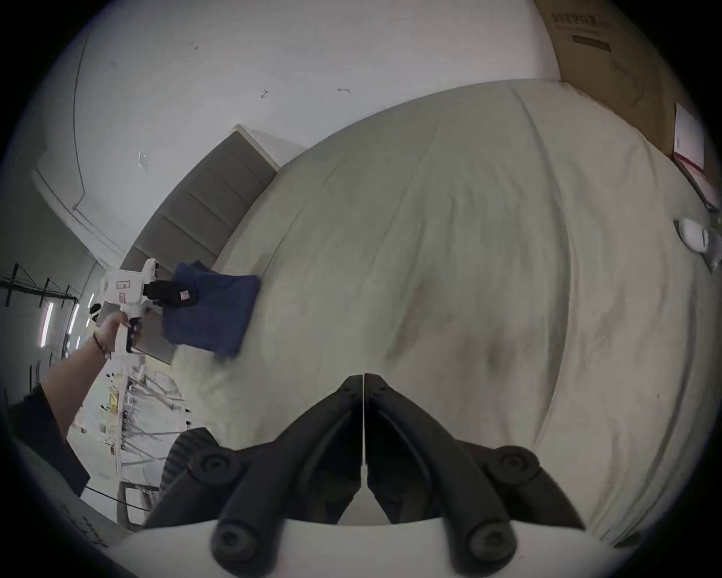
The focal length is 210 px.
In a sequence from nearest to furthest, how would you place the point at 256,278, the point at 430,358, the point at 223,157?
the point at 430,358 → the point at 256,278 → the point at 223,157

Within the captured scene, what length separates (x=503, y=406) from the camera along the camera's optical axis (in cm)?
12.4

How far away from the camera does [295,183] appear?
0.66 metres

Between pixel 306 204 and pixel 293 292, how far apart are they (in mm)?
271

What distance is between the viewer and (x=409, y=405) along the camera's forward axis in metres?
0.08

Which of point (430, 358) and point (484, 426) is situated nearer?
point (484, 426)

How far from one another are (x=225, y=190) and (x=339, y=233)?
0.84 m

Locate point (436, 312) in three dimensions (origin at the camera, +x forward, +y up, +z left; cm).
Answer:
(19.4, -2.2, -7.1)

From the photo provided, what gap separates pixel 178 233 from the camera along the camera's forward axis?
632 millimetres

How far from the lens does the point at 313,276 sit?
1.044ft

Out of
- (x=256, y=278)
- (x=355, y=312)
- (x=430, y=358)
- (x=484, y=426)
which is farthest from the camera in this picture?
(x=256, y=278)

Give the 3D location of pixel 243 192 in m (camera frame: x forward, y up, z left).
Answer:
(0.885, 0.477, 0.578)

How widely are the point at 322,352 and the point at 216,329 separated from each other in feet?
0.95

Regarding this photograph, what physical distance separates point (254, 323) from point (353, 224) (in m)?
0.24

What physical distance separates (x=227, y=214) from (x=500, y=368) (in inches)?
42.12

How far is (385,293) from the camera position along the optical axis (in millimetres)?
235

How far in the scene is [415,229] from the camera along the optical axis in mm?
258

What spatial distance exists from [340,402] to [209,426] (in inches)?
16.25

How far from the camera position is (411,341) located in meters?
0.19

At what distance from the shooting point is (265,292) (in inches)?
14.86

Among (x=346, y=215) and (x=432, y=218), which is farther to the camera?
(x=346, y=215)

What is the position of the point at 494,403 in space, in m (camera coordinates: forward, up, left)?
(0.129, -0.088, -0.103)

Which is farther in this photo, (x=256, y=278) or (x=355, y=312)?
(x=256, y=278)
